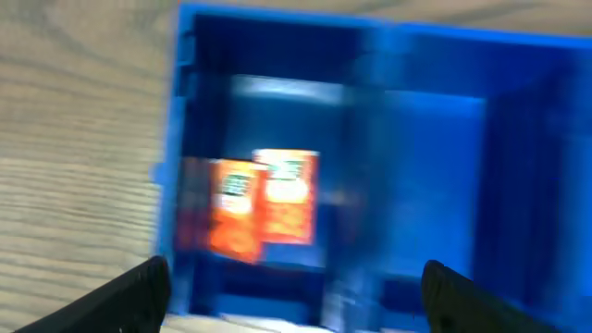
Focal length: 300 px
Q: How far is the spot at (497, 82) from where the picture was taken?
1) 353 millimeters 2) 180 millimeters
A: 2
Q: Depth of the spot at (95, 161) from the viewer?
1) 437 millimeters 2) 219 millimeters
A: 2
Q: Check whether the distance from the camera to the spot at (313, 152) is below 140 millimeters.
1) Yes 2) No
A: 2
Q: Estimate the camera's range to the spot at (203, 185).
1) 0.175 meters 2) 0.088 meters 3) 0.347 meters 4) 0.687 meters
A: 1
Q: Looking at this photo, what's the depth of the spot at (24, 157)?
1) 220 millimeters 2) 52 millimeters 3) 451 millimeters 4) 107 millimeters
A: 1
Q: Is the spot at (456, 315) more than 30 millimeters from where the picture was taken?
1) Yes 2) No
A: 1
